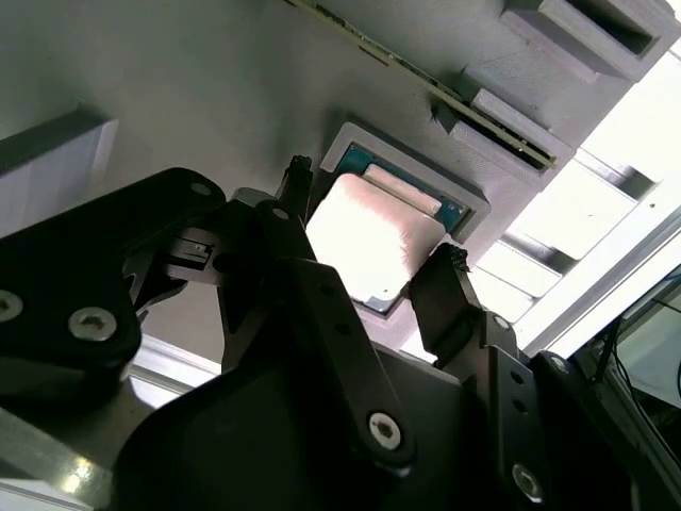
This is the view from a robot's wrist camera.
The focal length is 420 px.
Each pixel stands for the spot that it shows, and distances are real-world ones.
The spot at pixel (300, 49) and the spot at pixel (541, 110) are eight centimetres apart.
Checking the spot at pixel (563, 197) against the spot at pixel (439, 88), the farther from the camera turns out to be the spot at pixel (563, 197).
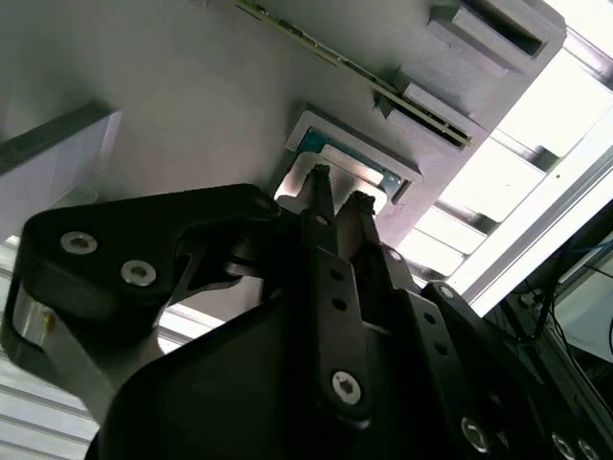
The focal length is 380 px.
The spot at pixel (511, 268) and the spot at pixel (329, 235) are fourteen centimetres apart.
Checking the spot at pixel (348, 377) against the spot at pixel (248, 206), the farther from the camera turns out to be the spot at pixel (248, 206).
